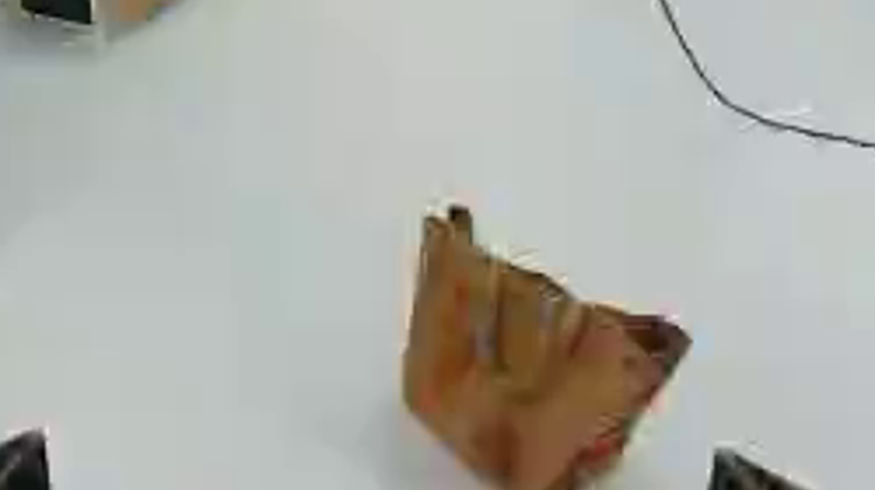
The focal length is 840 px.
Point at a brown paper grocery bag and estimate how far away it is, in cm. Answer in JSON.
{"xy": [533, 372], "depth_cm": 105.3}
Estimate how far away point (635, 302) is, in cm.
145.7
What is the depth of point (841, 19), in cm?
241.9
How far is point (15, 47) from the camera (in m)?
2.132
